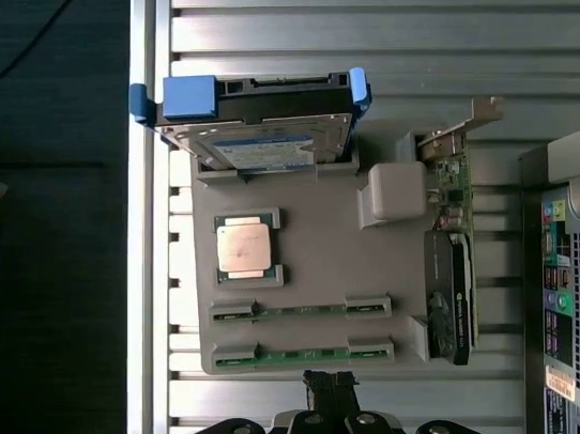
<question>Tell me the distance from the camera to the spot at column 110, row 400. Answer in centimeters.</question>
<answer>approximately 122.6cm</answer>
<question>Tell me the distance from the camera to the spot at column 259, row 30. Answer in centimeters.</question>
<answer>approximately 37.9cm</answer>
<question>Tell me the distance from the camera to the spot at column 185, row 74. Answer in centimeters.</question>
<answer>approximately 38.5cm</answer>
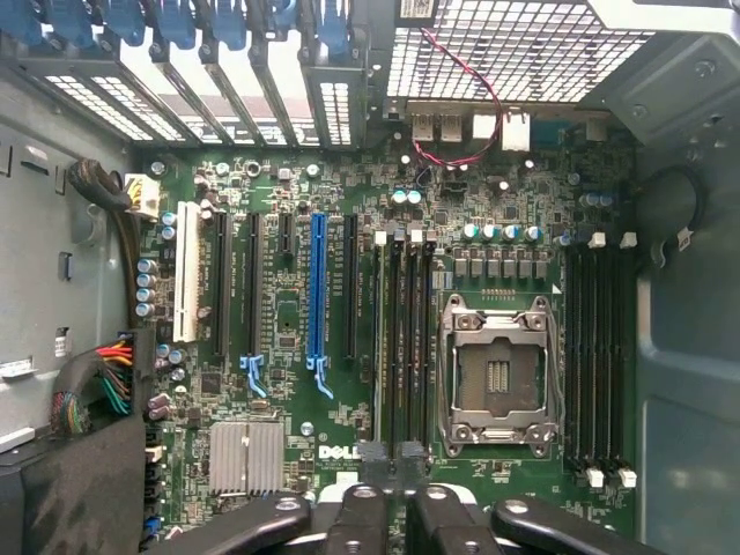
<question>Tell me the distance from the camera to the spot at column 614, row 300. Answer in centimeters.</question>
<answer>approximately 29.5cm</answer>
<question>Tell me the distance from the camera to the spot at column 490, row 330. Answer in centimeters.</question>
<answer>approximately 28.6cm</answer>
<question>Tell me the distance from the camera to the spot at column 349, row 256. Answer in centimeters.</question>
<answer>approximately 28.8cm</answer>
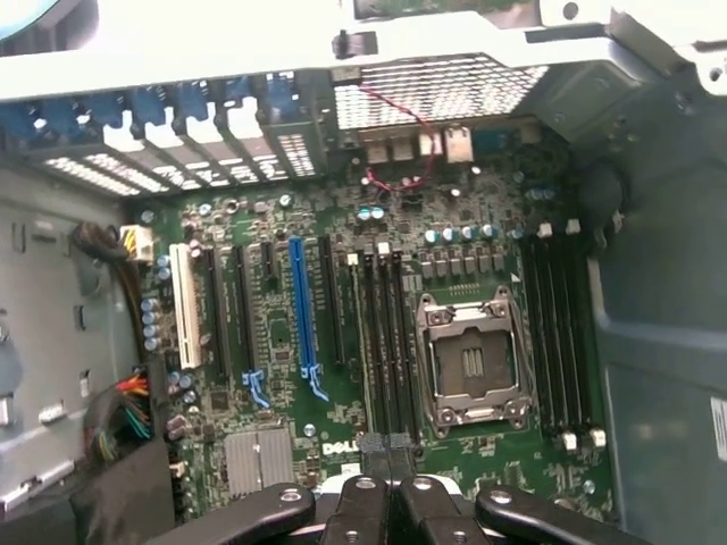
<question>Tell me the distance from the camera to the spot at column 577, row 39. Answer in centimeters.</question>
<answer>approximately 19.5cm</answer>
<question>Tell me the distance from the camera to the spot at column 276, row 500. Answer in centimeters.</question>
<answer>approximately 8.6cm</answer>
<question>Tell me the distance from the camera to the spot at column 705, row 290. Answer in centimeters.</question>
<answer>approximately 21.9cm</answer>
